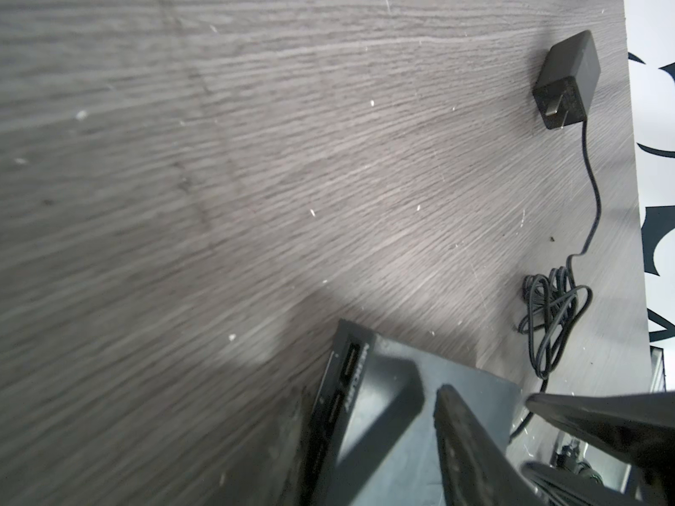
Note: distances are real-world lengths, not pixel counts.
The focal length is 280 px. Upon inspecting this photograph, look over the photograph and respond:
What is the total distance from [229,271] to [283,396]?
0.142ft

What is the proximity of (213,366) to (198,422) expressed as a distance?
14mm

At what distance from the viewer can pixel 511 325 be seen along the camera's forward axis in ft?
0.58

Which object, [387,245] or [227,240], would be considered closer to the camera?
[227,240]

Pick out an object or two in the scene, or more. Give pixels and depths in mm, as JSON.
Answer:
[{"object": "black power adapter", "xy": [567, 81], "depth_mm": 164}]

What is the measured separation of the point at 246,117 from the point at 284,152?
14mm

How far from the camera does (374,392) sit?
86 mm

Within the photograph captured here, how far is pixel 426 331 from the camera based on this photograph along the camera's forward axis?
13.4cm

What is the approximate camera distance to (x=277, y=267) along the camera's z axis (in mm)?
96

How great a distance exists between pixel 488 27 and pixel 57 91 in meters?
0.19

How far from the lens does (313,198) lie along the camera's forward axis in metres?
0.10

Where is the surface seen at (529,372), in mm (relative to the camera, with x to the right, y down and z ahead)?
(139, 80, 192)

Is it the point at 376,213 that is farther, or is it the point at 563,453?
the point at 563,453

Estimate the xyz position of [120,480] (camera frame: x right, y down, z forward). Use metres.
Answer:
(-0.053, 0.052, 0.079)

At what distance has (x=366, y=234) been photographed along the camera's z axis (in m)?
0.11

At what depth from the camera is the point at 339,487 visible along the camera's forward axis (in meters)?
0.08

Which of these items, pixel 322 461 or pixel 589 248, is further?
pixel 589 248

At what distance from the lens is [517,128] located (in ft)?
0.56
